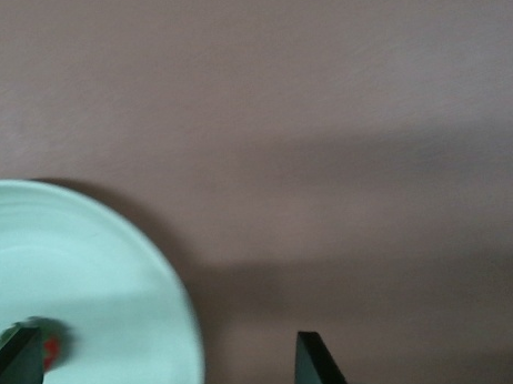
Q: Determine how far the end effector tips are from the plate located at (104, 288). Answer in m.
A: 0.090 m
